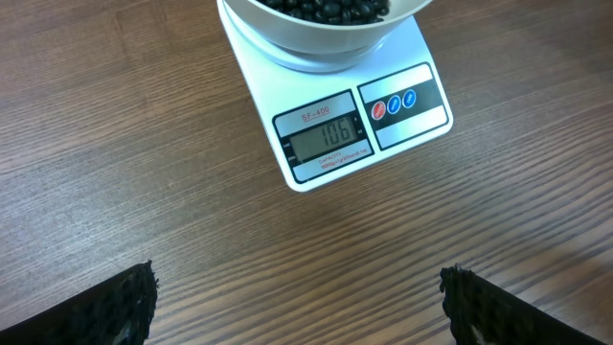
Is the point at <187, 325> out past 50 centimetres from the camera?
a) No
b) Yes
a
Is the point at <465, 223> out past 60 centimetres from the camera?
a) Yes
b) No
b
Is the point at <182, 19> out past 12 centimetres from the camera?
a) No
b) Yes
b
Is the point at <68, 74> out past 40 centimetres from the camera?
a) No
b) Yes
a
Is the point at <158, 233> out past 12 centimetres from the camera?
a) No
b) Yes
b
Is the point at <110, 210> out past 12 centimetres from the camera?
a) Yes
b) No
a
